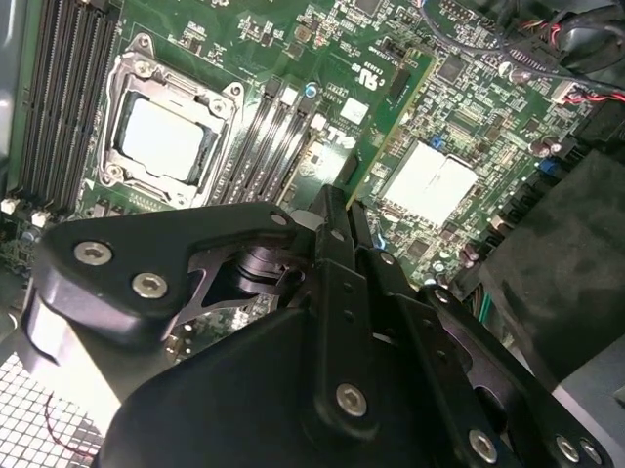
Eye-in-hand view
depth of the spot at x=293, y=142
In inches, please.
9.4
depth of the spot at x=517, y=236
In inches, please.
9.0
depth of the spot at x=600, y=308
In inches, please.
6.5
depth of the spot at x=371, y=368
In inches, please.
2.8
